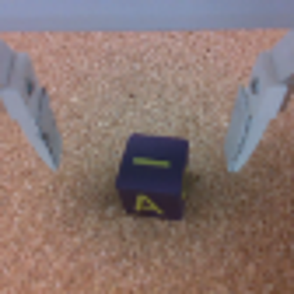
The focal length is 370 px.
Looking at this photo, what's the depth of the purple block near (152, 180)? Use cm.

18.9 centimetres

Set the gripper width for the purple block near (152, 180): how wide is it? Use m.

0.031 metres

